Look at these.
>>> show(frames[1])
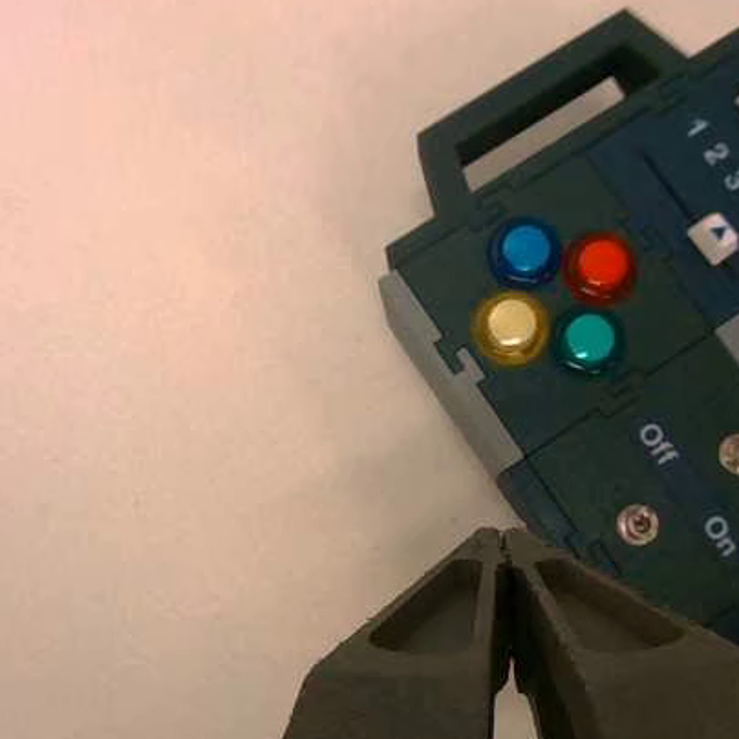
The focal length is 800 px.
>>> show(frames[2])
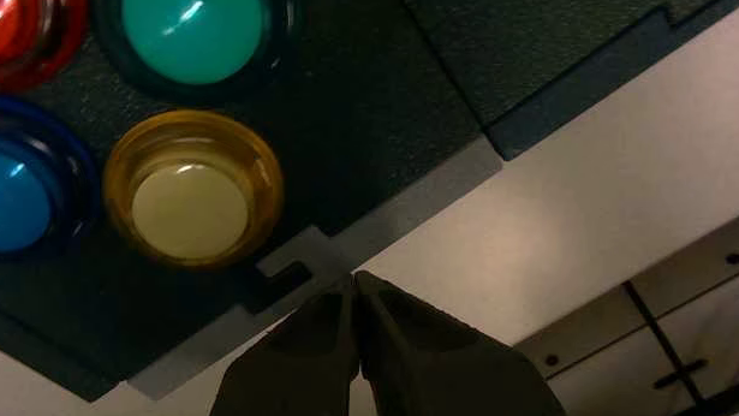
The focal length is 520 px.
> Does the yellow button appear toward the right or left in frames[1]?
Right
